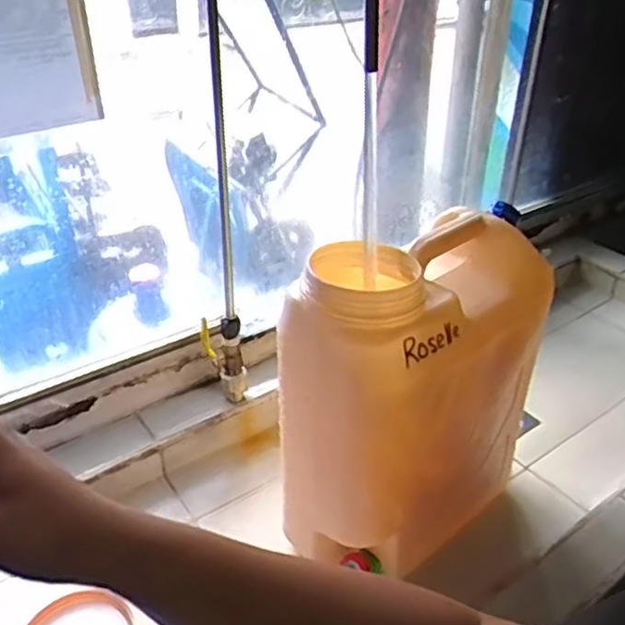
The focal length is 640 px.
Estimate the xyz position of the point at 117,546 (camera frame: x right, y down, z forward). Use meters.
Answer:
(-0.098, 0.118, 0.323)

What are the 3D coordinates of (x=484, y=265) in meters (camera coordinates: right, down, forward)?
(0.198, -0.054, 0.733)

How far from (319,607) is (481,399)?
1.320ft

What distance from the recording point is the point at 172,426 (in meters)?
0.95

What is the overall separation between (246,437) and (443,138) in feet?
5.92

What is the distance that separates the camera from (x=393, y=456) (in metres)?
0.63

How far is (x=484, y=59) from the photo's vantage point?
2325 mm

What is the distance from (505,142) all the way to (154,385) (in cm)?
98.8

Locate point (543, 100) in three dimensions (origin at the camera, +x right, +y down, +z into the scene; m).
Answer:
(0.448, -0.412, 1.237)

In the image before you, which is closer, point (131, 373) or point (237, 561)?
point (237, 561)

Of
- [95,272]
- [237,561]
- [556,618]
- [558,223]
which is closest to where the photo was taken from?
[237,561]

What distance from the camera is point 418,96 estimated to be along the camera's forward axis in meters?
2.42

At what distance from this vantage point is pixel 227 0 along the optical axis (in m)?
2.58

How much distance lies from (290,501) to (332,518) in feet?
0.23

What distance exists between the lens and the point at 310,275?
60.4 cm

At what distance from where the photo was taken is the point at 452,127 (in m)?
2.46

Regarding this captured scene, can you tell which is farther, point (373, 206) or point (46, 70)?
point (373, 206)

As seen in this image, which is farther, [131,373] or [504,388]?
[131,373]

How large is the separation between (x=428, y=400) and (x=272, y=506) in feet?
1.37

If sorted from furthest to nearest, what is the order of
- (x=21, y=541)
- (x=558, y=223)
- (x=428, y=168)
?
(x=428, y=168)
(x=558, y=223)
(x=21, y=541)

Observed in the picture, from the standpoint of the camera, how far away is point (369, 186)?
118.3 cm

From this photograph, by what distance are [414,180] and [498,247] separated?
2.04 metres

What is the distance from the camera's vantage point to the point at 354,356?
1.908ft
